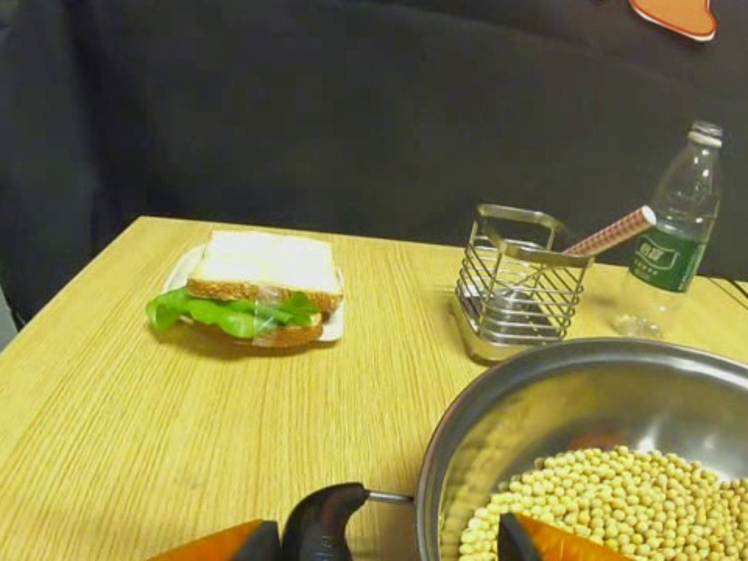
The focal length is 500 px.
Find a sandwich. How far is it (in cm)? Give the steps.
Pixel: (261, 292)
Opposite edges: (188, 280), (341, 298)
Size in the image = √((341 − 188)² + (298 − 280)²) = 154 px
Actual size ≈ 9.9 cm
Distance = focal length × actual size / size in the image = 500 × 9.9 / 154 = 32.1 cm
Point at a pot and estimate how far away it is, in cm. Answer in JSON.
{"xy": [614, 393], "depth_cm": 24.8}
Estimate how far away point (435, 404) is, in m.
0.29
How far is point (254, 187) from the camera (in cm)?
60.7
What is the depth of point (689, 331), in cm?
43.3
